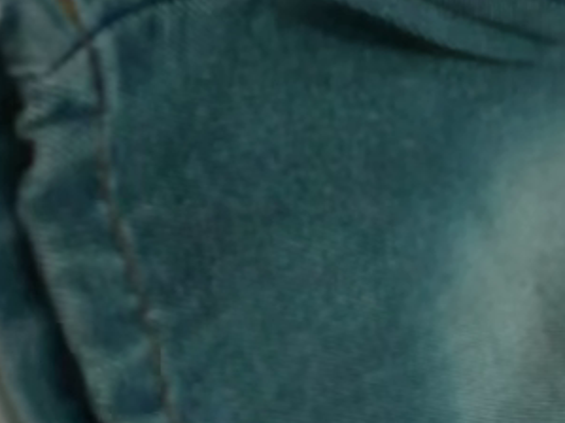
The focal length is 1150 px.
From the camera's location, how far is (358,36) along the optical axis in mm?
223

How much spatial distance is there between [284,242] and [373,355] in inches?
1.19

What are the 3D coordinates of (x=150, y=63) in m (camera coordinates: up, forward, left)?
(0.024, 0.187, 0.021)

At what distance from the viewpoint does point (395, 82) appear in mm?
230

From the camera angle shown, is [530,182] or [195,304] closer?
[195,304]

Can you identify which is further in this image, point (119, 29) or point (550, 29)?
point (550, 29)

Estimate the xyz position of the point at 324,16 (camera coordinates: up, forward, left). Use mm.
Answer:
(36, 216, -8)

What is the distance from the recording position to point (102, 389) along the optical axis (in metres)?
0.17

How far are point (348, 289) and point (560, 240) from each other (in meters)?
0.07

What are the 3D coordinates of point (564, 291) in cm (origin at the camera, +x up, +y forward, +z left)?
(-1.8, 25.6, -6.2)

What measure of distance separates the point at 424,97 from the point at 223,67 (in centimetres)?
5.2

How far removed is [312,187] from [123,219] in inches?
1.69

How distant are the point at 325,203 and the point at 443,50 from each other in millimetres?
50

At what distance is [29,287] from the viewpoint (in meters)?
0.17

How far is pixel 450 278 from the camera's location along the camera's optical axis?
23.3 centimetres

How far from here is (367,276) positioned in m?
0.21

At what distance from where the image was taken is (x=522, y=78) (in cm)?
25.8

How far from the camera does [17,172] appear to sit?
0.549 ft

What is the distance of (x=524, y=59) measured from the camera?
0.25 metres
